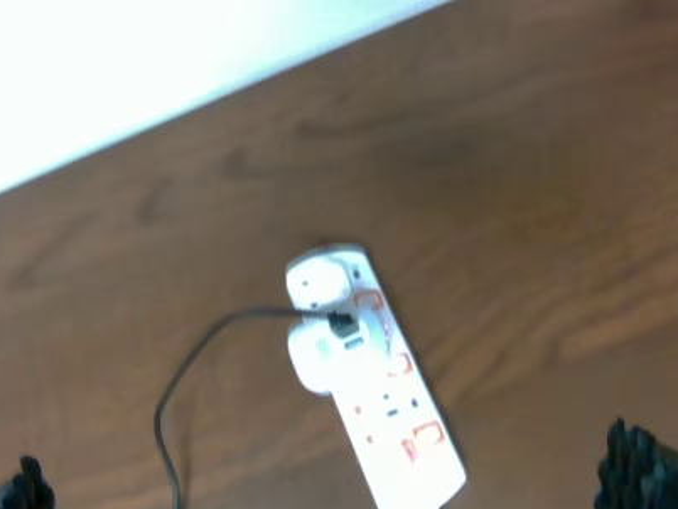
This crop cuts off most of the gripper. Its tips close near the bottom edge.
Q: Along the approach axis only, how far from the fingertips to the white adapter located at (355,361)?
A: 258 mm
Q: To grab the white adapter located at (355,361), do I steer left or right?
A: Right
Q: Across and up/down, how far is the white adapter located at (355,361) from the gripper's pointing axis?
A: Right: 29 mm, down: 126 mm
